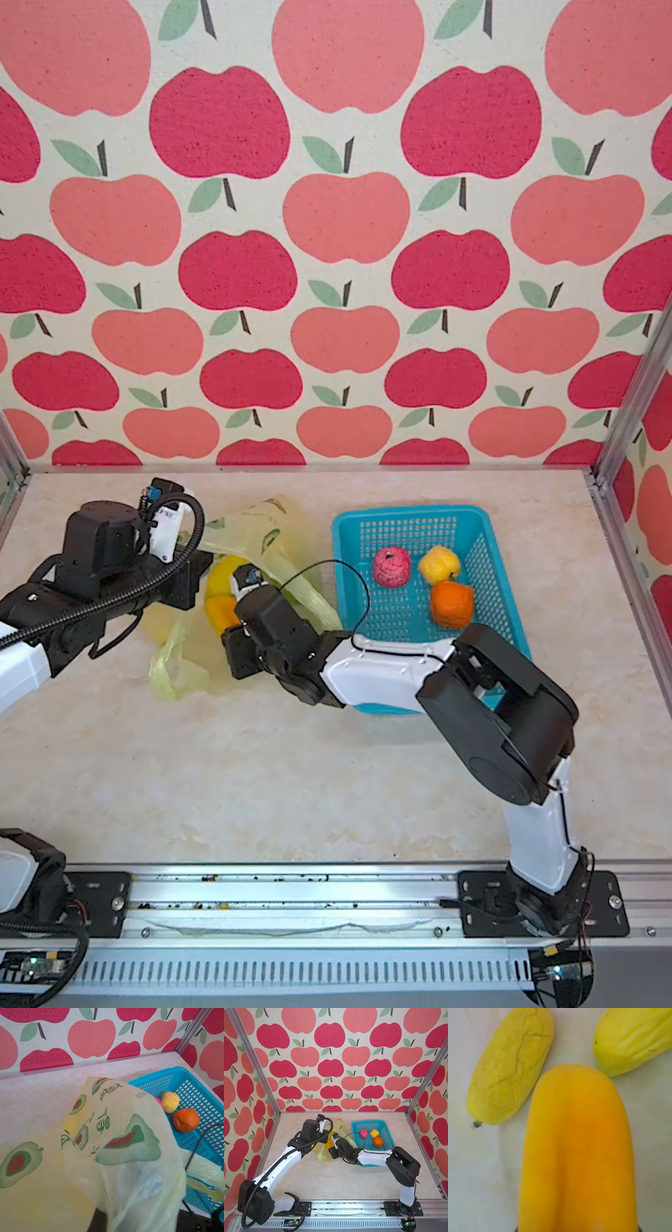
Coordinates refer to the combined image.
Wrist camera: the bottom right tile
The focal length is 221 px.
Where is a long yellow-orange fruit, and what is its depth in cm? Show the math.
Position in the image: (574, 1170)
Edges: (520, 1186), (634, 1185)
Span in the image = √((634 − 520)² + (1186 − 1185)²) = 114 px
Actual span ≈ 3.7 cm
Depth = focal length × actual span / span in the image = 221 × 3.7 / 114 = 7.2 cm
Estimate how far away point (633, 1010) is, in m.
0.147
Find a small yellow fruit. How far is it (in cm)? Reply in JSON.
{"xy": [510, 1064], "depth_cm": 16.4}
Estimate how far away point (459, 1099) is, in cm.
23.1
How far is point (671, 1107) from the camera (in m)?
0.162
